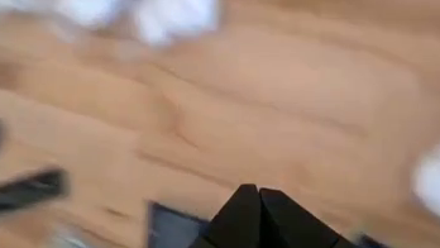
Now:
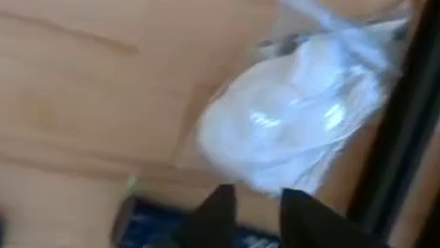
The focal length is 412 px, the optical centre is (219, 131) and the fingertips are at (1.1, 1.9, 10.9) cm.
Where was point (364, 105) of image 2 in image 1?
out of view
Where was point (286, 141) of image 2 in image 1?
out of view
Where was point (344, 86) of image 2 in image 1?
out of view
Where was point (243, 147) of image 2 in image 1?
out of view
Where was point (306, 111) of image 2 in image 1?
out of view
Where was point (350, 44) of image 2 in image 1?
out of view
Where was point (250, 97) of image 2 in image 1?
out of view
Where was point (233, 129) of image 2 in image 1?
[438, 178]
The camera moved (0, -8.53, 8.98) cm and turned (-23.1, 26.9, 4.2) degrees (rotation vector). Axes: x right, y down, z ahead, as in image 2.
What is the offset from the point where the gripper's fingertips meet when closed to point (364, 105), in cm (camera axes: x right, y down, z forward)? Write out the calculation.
In image 1: out of view, so can't triangulate
Estimated depth ≈ 20.6 cm
Right of the camera = (x - centre x) · depth / focal length = (364 - 219) · 20.6 / 412 = 7.2 cm
Down from the camera = (y - centre y) · depth / focal length = (105 - 131) · 20.6 / 412 = -1.3 cm
From the fingertips = (right, down, depth) - fingertips = (7.2, -1.3, 20.6) - (1.1, 1.9, 10.9) = (6.1, -3.2, 9.7) cm
Between the fingers? no
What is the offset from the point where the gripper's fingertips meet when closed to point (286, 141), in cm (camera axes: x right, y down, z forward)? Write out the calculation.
In image 1: out of view, so can't triangulate
Estimated depth ≈ 19.2 cm
Right of the camera = (x - centre x) · depth / focal length = (286 - 219) · 19.2 / 412 = 3.1 cm
Down from the camera = (y - centre y) · depth / focal length = (141 - 131) · 19.2 / 412 = 0.5 cm
From the fingertips = (right, down, depth) - fingertips = (3.1, 0.5, 19.2) - (1.1, 1.9, 10.9) = (2.0, -1.4, 8.3) cm
Between the fingers? no
